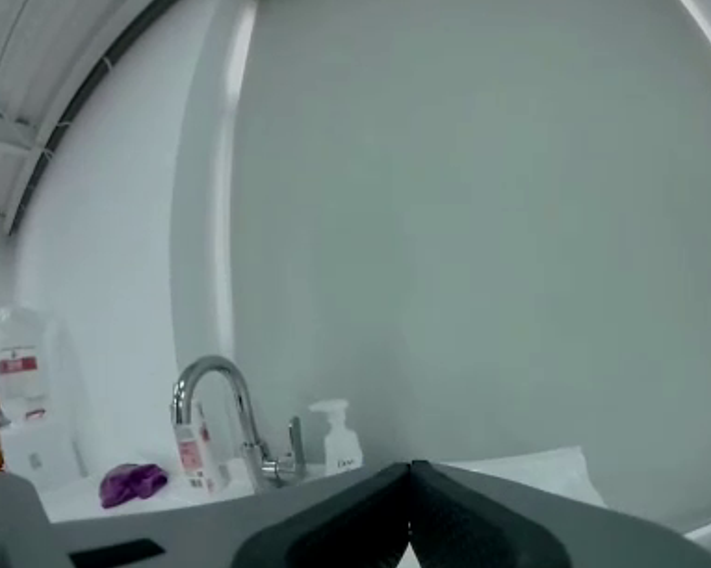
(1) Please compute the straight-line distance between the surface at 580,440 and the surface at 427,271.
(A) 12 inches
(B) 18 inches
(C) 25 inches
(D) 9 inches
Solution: (B) 18 inches
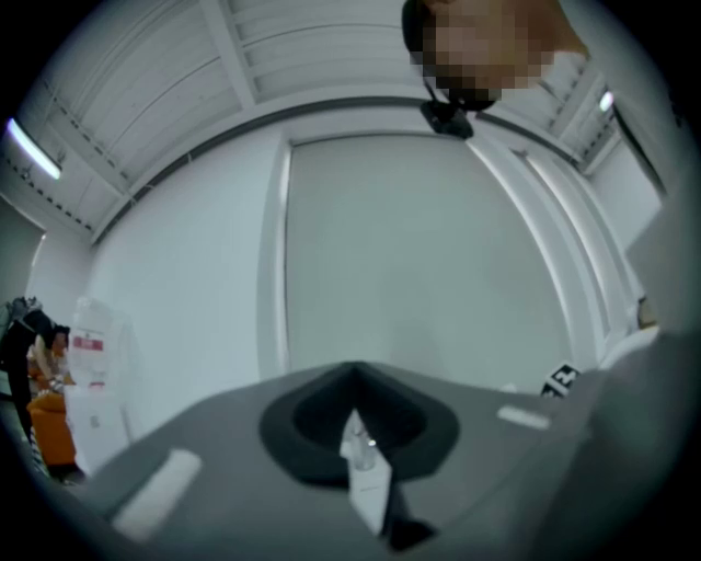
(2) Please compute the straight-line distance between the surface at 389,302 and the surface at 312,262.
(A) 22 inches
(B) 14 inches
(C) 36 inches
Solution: (B) 14 inches
